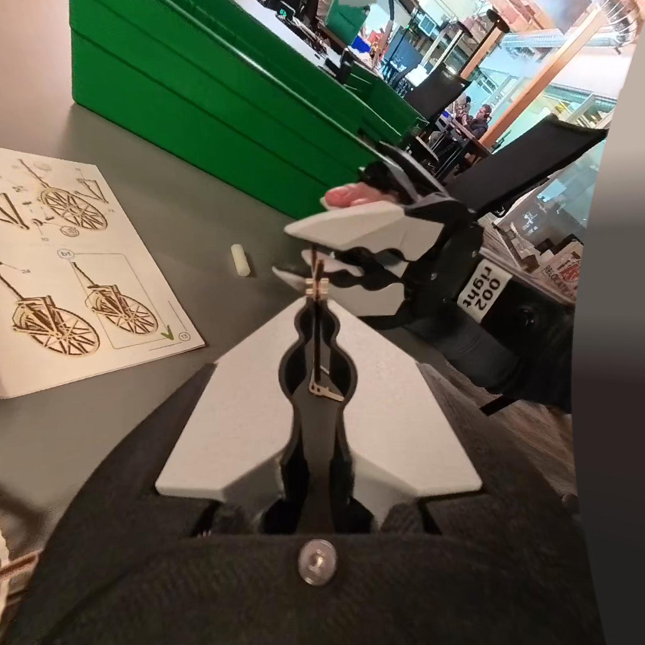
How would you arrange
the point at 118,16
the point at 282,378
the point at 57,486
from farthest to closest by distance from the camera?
1. the point at 118,16
2. the point at 57,486
3. the point at 282,378

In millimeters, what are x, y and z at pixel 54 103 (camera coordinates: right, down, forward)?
(-204, -166, 261)

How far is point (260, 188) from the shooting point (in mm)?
338

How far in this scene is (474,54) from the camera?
5.125m

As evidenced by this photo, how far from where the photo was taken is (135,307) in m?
0.188

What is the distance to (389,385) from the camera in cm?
8.8

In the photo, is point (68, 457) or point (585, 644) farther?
point (68, 457)

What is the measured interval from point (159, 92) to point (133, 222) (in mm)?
122

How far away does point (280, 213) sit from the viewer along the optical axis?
0.359 metres

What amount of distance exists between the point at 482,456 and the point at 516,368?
26.2 cm

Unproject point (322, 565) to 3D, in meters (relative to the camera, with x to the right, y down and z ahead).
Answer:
(0.000, 0.038, 0.051)

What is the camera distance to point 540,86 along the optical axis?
16.144ft

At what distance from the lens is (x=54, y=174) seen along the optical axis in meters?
0.216

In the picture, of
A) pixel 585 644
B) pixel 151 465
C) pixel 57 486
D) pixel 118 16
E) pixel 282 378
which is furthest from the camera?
pixel 118 16

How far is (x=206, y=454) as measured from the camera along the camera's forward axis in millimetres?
69

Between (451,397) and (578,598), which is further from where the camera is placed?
(451,397)

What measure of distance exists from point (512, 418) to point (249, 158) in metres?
2.186

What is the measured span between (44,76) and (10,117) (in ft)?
0.267

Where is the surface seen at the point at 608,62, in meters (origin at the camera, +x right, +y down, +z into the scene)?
(4.060, -3.665, 4.900)

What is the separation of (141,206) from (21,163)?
2.58 inches

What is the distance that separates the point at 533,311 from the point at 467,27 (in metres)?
6.849

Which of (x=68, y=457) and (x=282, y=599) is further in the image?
(x=68, y=457)

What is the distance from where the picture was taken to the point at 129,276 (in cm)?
20.0
